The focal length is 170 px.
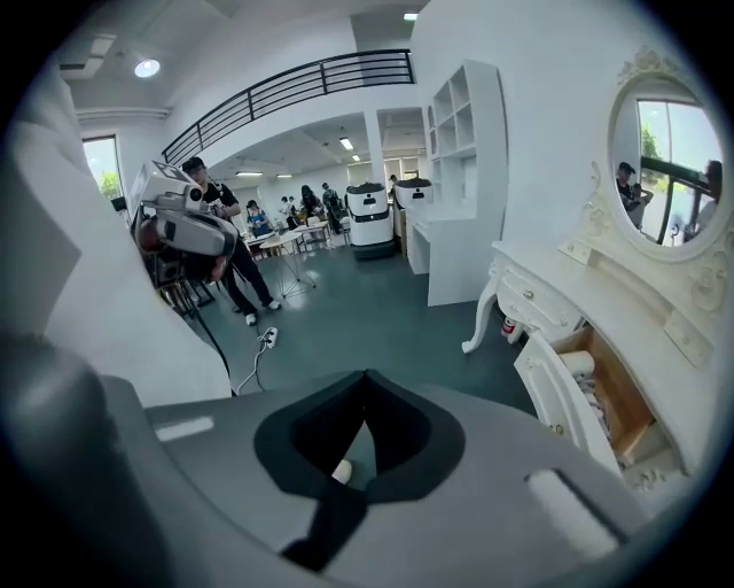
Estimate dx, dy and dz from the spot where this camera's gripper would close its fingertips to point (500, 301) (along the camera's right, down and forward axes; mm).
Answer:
(614, 8, 555)

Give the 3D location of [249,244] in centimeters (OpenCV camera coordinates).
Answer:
(-267.4, -100.8, 347.4)

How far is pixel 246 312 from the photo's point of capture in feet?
5.551

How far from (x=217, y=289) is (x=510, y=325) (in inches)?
163.07

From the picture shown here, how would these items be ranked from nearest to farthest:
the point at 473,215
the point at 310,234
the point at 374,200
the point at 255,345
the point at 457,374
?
the point at 457,374, the point at 473,215, the point at 255,345, the point at 374,200, the point at 310,234

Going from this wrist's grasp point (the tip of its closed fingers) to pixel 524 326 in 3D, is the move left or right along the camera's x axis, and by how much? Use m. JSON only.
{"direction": "right", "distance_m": 1.067}

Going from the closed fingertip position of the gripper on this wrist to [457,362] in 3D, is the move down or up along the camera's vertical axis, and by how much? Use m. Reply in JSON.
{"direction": "down", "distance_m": 0.438}

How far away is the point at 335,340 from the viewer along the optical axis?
4.457ft

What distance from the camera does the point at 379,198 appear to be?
2211mm

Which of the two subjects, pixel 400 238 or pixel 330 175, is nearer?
pixel 400 238

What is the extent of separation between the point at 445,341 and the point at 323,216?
363.1 centimetres

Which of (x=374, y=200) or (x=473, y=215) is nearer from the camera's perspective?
(x=473, y=215)

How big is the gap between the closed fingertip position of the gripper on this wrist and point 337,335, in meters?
1.352

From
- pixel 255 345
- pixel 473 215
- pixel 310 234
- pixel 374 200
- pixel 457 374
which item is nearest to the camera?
pixel 457 374

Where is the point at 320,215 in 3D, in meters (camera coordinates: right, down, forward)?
(-1.014, -1.627, 3.639)

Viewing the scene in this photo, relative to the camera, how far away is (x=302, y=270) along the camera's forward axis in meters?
2.696

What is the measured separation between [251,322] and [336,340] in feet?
3.355

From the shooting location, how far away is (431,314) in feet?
4.712

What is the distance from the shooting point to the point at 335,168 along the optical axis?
13.660 feet

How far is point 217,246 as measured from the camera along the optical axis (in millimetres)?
128

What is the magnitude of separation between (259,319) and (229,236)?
1937 millimetres

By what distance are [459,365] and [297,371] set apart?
3.673ft

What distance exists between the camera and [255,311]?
176.9cm

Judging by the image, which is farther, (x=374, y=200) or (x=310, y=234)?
(x=310, y=234)

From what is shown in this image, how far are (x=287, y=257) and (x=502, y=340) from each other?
12.134ft

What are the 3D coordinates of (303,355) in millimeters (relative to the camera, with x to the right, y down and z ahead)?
(-490, 531, 1262)

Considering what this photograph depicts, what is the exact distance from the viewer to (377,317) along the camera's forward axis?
151.7 cm
